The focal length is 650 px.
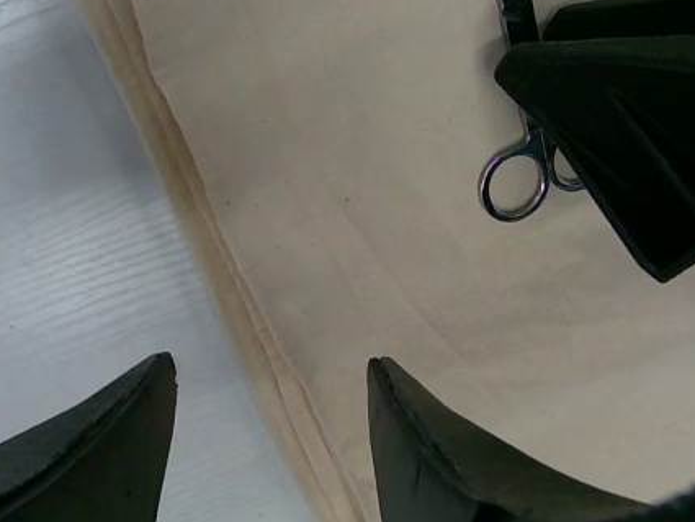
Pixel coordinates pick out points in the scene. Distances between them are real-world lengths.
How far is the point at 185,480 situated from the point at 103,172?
0.421 ft

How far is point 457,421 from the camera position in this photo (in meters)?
0.102

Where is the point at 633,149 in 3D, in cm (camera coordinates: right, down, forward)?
(7.9, -3.0, 18.5)

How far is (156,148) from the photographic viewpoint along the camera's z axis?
191 mm

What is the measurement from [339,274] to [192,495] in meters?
0.111

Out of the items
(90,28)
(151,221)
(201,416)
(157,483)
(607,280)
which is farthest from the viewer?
(607,280)

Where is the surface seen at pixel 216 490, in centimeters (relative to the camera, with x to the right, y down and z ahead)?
(-5.4, 9.4, 25.6)

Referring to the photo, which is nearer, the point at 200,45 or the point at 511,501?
the point at 511,501

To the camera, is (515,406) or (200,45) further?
(515,406)

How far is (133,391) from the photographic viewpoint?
4.39 inches

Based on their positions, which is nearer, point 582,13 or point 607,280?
point 582,13

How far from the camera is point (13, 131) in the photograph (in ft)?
0.587

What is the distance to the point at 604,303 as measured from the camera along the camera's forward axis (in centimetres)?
27.9

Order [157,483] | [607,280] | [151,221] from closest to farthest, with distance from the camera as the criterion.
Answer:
[157,483], [151,221], [607,280]

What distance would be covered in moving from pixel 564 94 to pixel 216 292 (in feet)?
0.407

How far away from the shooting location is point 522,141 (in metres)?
0.234

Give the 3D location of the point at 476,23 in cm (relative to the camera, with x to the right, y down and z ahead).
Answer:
(4.1, -7.5, 21.1)

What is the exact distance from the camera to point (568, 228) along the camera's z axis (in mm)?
257

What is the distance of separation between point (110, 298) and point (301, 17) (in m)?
0.108

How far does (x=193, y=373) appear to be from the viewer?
23.1 cm

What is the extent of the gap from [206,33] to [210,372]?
11.7 cm

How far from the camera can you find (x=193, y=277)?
21.5 cm

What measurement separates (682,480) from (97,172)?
0.335 meters
